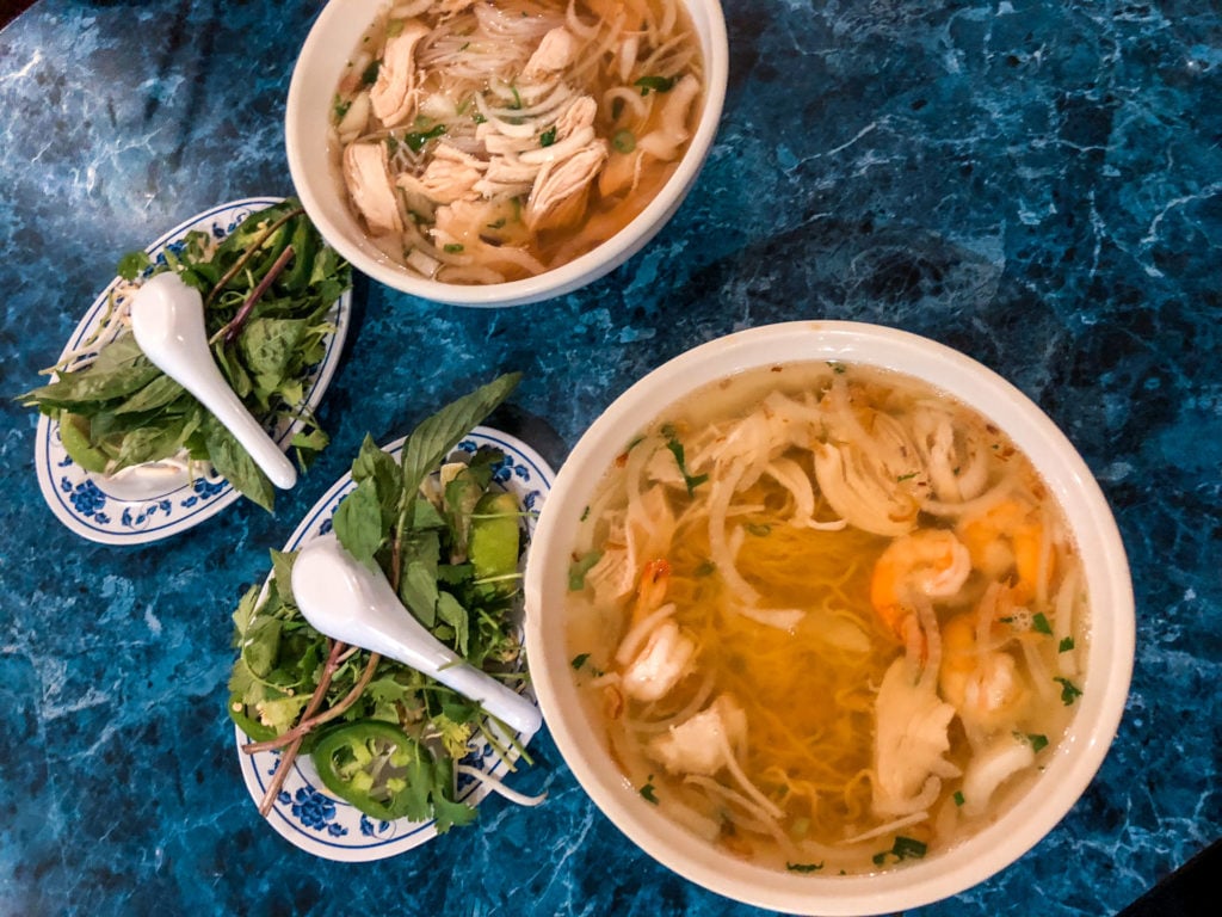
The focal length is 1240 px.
distance from the cooked shrimp at pixel (653, 640) to the green herb leaf at pixel (450, 429)?
a: 0.141 metres
b: 0.092 metres
c: 0.060 metres
Answer: a
How far from the white ceramic soup spoon at pixel (393, 627) is pixel (862, 41)?
a: 0.209 metres
b: 0.365 metres
Answer: b
When you look at this picture and think about how far things are from the camera, which would you say is nearer, the blue floral rim plate at pixel (304, 786) or the cooked shrimp at pixel (653, 640)?
a: the cooked shrimp
b: the blue floral rim plate
Answer: a
How far is it from the blue floral rim plate at pixel (304, 786) over to pixel (1053, 534)?
a: 0.547 metres
b: 0.851 metres
c: 0.351 metres
Answer: c
How much farther into the scene does pixel (575, 43) lie than pixel (1053, 534)?
a: 0.282 metres
b: 0.139 metres
Answer: b
depth from camera for the green herb leaf at pixel (450, 429)
a: 1.028 metres
b: 0.566 metres
c: 1.868 metres
d: 3.392 metres
Answer: b
